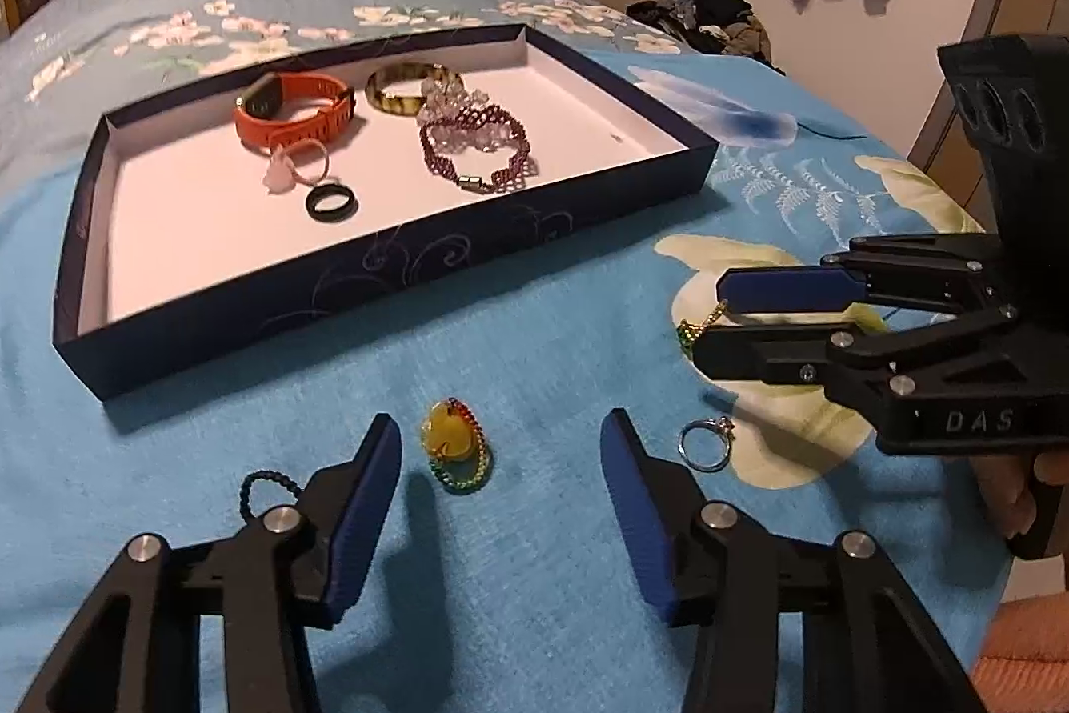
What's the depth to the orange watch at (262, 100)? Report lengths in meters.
About 0.239 m from the camera.
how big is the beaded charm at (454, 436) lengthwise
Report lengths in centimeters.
I'd put the beaded charm at (454, 436) at 2.6 cm.
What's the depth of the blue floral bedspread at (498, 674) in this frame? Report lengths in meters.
I'd say 0.096 m.
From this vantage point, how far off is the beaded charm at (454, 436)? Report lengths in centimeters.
Roughly 13.2 cm from the viewpoint.
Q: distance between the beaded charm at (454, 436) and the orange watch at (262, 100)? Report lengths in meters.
About 0.220 m.
